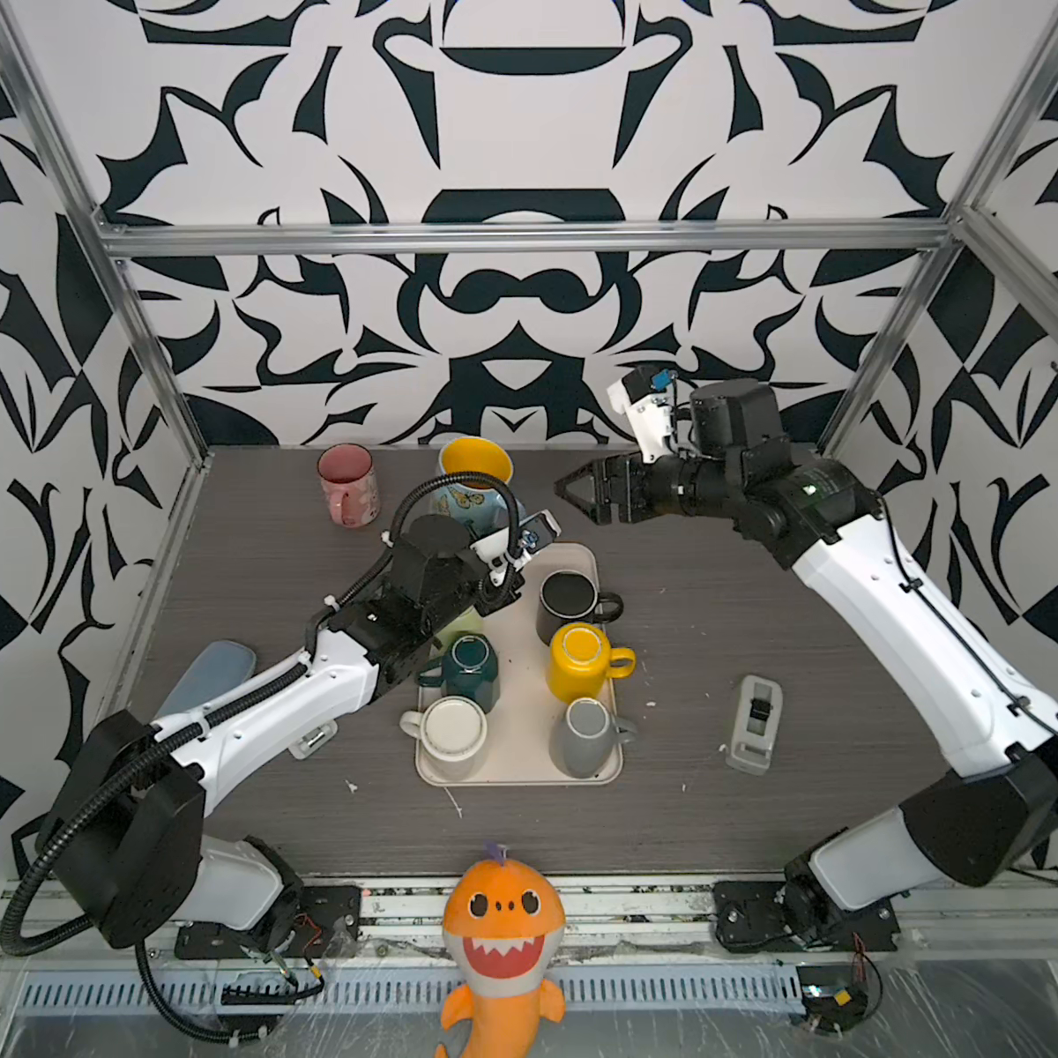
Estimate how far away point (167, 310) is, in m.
1.055
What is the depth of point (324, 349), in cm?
112.8
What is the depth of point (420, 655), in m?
0.629
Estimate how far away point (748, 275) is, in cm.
102.5
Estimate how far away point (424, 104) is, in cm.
83.6
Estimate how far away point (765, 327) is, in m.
1.091
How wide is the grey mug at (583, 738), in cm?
10.7
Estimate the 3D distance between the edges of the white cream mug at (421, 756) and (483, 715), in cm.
8.9
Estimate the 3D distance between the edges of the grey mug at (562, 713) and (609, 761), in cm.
10.1
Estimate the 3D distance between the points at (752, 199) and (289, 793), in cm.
102.1
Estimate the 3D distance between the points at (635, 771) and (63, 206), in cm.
106.5
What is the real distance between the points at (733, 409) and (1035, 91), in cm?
66.8
